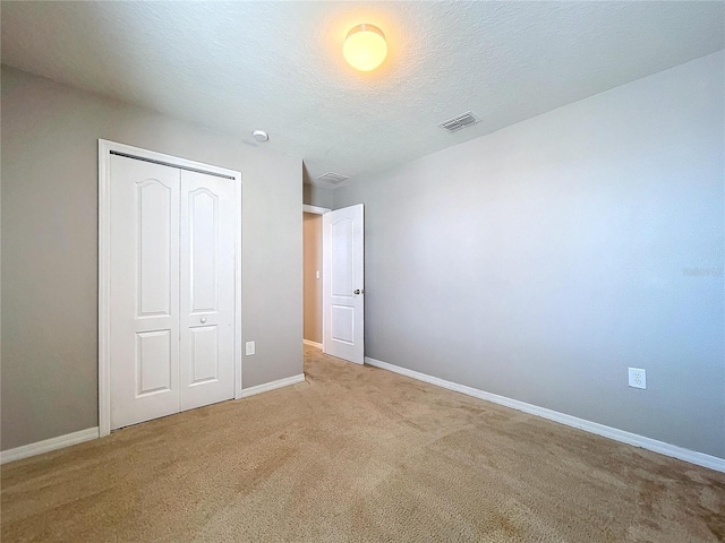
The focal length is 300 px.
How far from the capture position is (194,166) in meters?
2.60

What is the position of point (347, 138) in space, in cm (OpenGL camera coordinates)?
(-15, 127, -288)

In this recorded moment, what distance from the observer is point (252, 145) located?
2943 millimetres

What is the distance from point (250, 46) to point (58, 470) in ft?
8.77

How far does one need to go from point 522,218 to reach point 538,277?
0.52 m

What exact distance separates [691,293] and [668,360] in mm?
437

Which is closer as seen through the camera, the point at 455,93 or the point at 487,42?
the point at 487,42

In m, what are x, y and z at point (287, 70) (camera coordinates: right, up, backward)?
(-0.48, 1.28, -1.92)

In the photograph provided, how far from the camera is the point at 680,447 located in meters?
1.86

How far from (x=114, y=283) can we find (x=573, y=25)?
130 inches

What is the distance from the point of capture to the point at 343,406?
260cm

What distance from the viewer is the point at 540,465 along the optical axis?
1.78 meters

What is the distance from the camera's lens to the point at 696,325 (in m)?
1.83

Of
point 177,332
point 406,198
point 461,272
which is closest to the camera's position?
point 177,332

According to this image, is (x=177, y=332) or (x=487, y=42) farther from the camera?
(x=177, y=332)

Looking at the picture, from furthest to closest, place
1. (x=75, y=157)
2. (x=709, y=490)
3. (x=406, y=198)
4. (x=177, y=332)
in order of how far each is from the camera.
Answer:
(x=406, y=198), (x=177, y=332), (x=75, y=157), (x=709, y=490)

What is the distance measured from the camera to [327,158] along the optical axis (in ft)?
11.0

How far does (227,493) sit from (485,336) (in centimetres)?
228

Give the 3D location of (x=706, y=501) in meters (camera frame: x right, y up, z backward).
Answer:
(1.69, -1.13, -1.49)

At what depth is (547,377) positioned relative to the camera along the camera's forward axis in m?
2.41

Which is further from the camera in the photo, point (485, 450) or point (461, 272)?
point (461, 272)

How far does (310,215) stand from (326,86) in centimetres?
314

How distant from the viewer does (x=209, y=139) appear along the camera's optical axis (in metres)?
2.69
